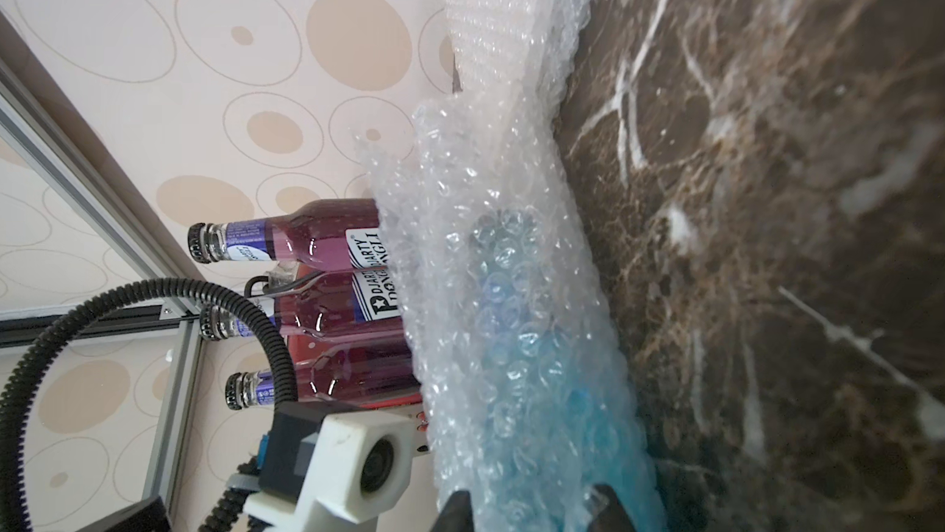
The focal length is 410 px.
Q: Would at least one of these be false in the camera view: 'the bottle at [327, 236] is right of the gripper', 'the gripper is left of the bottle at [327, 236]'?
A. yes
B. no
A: A
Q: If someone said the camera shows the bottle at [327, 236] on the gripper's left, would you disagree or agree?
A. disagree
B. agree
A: B
